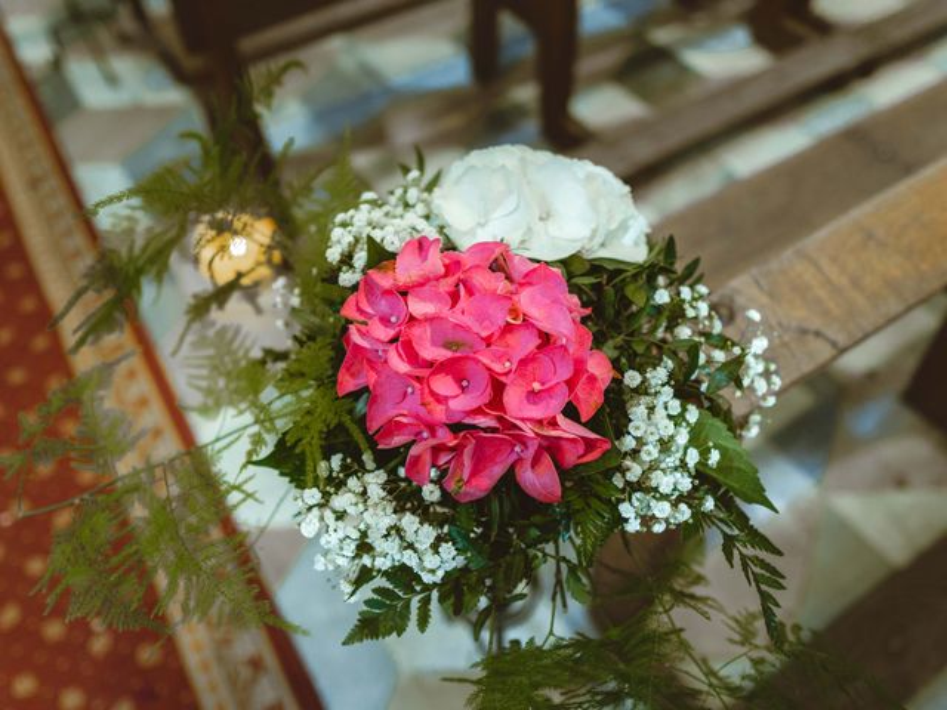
Give me the width of the pink hydrangea flower located at (474, 367), please. (Unit: cm) Roughly is fine. Format: JSON
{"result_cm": 16}
At what distance from the camera does the green foliage located at (752, 561) appear (cm)? Roughly is fine. Format: JSON
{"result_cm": 70}
